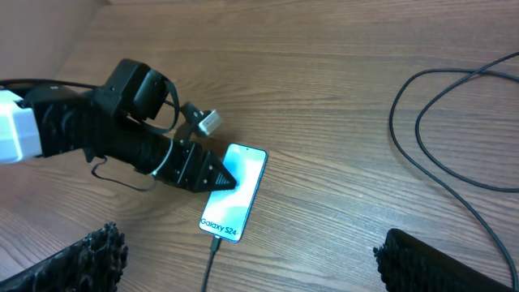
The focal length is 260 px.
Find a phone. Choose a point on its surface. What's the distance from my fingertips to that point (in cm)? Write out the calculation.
Where the fingertips would meet: pixel (256, 241), depth ≈ 9.5 cm
Phone: pixel (229, 203), depth ≈ 44.2 cm
Ahead = object depth - fingertip depth = 44.2 - 9.5 = 34.7 cm
Right of the fingertips ≈ -4.6 cm
Down from the fingertips ≈ 6.3 cm
Distance = √(ahead² + right² + down²) = √(34.7² + (-4.6)² + 6.3²) = 35.6 cm
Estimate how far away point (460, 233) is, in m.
0.334
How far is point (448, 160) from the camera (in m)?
0.371
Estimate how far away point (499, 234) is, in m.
0.321
